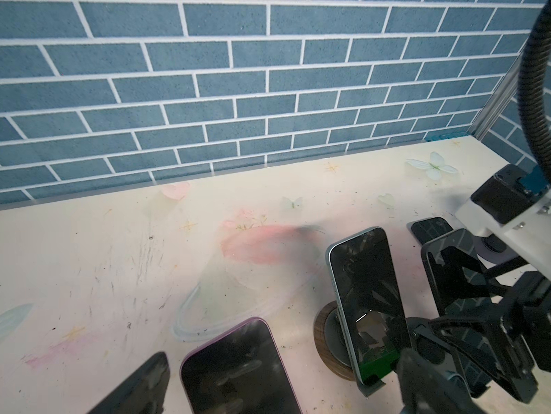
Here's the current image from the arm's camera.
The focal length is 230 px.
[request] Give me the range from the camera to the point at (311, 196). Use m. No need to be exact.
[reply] Roughly 0.47 metres
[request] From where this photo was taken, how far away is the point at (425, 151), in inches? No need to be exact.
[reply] Roughly 24 inches
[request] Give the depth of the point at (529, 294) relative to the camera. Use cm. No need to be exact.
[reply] Roughly 16 centimetres
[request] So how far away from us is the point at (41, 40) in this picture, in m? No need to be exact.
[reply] Roughly 0.33 metres
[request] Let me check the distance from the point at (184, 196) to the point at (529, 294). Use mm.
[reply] Roughly 477 millimetres
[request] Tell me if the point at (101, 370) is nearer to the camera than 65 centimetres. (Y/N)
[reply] Y
